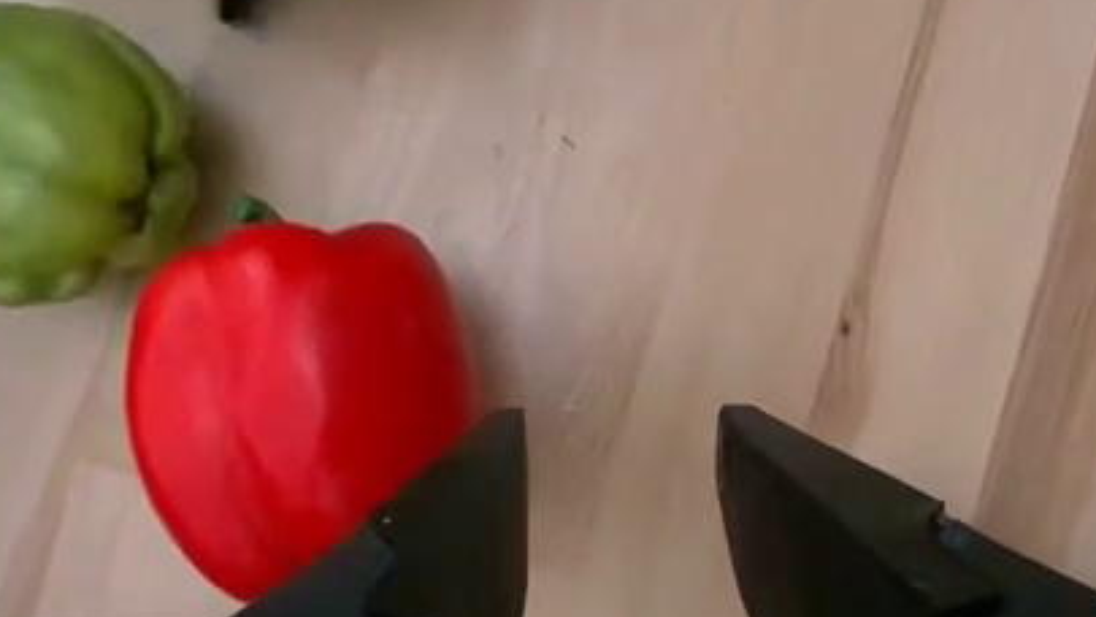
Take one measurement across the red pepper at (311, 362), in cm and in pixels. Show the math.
Actual size ≈ 7.3 cm
Edge pixels: (145, 479), (440, 273)
Size in the image = √((440 - 145)² + (479 - 273)²) = 360 px
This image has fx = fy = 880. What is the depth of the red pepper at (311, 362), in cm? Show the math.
Depth = focal length × actual size / size in the image = 880 × 7.3 / 360 = 17.8 cm
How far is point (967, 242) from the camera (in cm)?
23.2
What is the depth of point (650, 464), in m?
0.23
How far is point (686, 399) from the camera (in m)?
0.23
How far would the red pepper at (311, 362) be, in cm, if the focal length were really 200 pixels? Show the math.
Depth = focal length × actual size / size in the image = 200 × 7.3 / 360 = 4.1 cm
